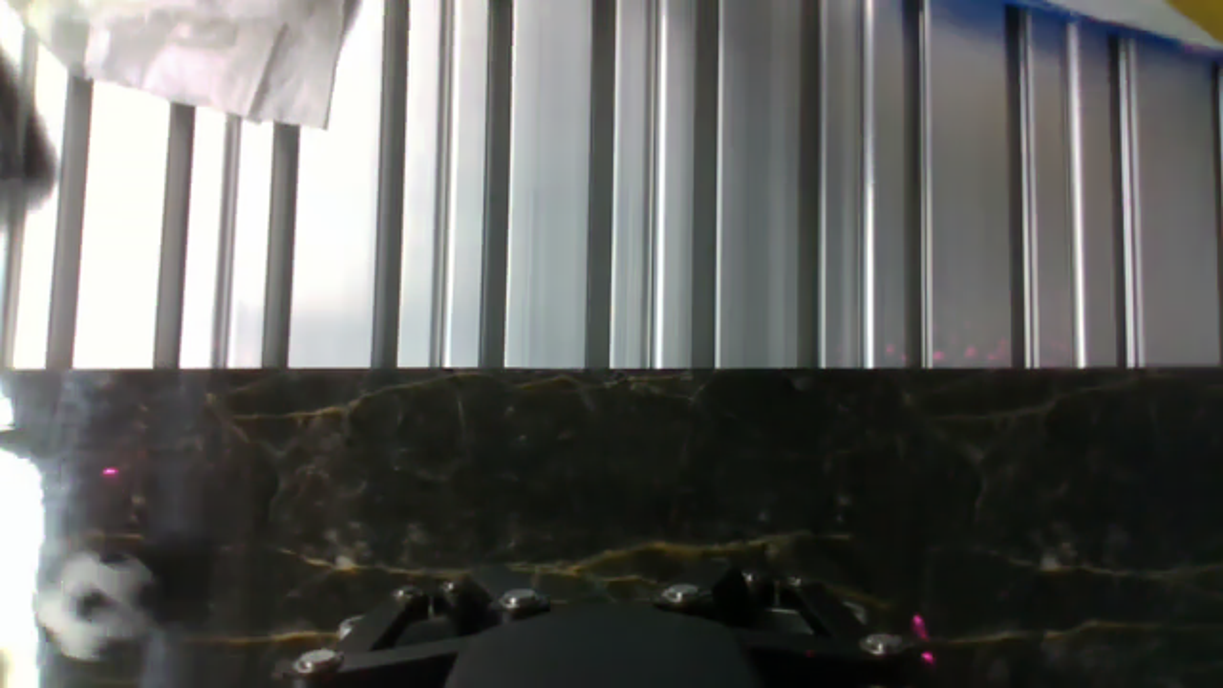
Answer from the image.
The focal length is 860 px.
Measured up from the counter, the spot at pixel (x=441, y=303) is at 0.0 centimetres.
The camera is 32.2 centimetres above the counter.
